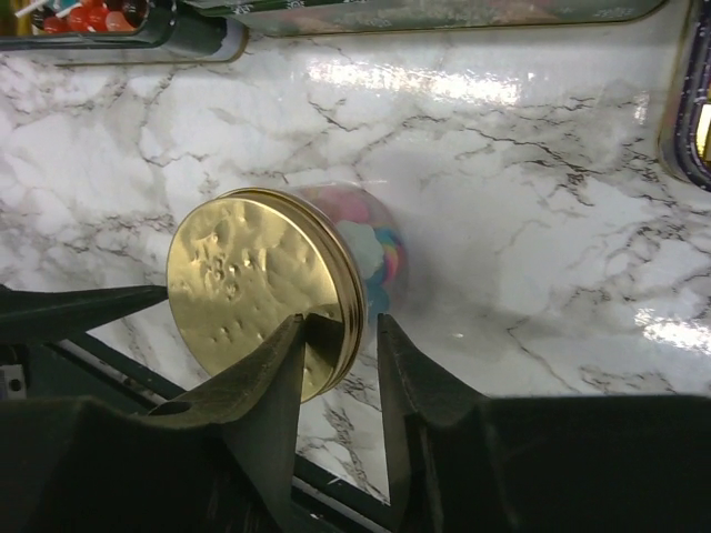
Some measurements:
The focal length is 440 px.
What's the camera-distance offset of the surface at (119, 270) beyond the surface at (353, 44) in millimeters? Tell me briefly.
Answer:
112 mm.
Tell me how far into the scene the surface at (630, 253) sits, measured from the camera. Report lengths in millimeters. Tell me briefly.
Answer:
Roughly 158 mm from the viewpoint.
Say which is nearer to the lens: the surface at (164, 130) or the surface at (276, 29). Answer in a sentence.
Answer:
That's the surface at (276, 29).
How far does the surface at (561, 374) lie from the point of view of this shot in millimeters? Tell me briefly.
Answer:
179 mm, roughly.
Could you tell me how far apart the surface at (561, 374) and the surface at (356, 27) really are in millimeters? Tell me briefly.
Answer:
Approximately 166 mm.
